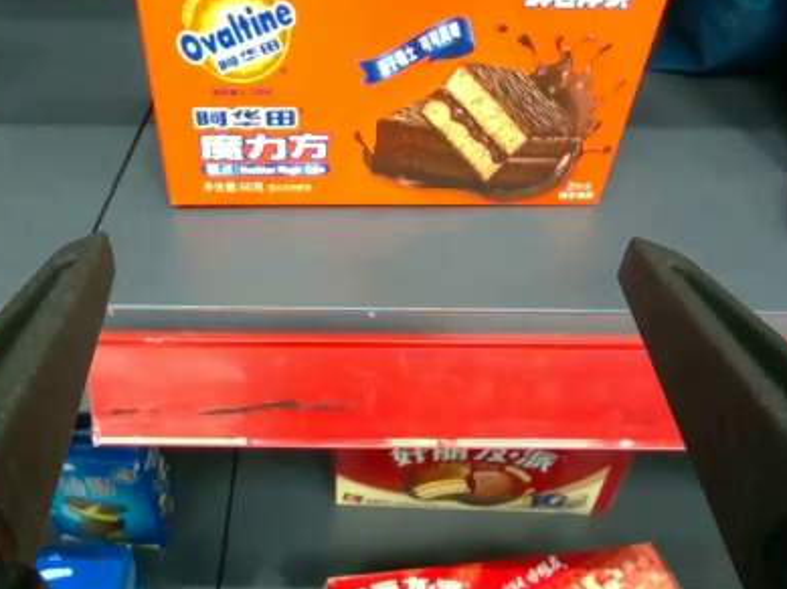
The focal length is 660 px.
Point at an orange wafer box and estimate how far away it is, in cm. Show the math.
Location: (401, 53)
Endpoints: (148, 59), (644, 59)
Size in pixels = 644 - 148 = 496 px
True size: about 18.3 cm
Depth = focal length * true size / size in pixels = 660 * 18.3 / 496 = 24.4 cm
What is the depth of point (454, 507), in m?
0.615
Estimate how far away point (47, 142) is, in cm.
31.1
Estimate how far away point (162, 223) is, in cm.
26.3
